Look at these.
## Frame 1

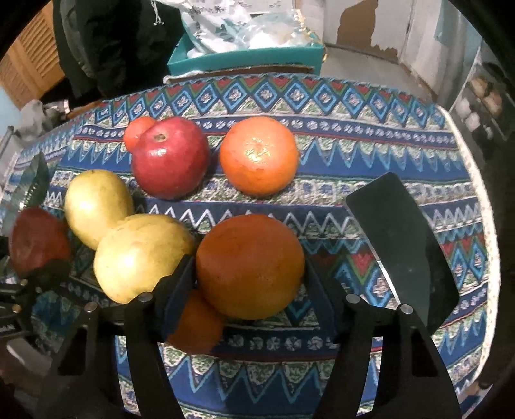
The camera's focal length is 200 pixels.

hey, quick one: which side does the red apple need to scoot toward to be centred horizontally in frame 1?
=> right
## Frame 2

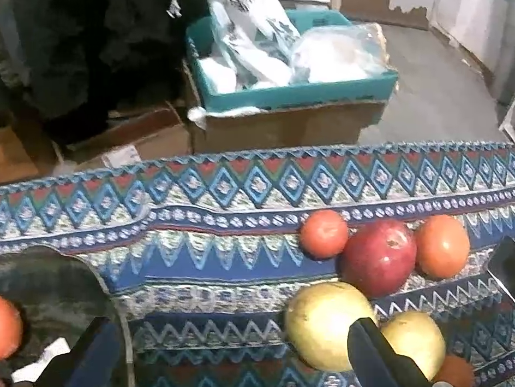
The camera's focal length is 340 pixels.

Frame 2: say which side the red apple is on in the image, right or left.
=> right
